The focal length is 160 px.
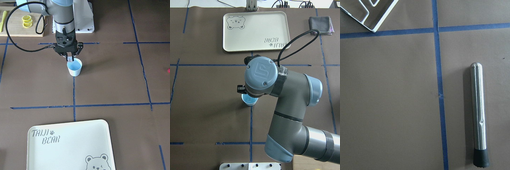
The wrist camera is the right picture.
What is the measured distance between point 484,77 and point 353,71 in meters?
0.27

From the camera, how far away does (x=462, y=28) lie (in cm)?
33.3

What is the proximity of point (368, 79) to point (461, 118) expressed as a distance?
20.6cm

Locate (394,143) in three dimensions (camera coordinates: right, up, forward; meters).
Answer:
(-0.063, -0.121, 0.343)

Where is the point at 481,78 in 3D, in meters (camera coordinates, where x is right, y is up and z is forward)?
(0.114, 0.012, 0.326)

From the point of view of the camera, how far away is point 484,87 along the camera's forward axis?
0.34 metres

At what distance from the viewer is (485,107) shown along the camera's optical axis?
1.121ft

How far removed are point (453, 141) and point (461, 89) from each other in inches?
4.40

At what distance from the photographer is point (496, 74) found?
0.34 m

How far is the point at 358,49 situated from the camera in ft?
1.09

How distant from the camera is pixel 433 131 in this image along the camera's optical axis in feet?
1.12

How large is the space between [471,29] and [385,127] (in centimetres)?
26.7

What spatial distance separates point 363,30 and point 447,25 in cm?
16.8

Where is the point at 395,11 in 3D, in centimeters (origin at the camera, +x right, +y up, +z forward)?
(-5.8, 14.5, 33.0)

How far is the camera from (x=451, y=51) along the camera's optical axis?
0.34m

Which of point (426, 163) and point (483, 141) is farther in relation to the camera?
point (426, 163)

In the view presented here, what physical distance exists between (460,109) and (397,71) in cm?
15.3

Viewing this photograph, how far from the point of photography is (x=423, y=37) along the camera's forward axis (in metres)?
0.33

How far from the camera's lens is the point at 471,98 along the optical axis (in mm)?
340
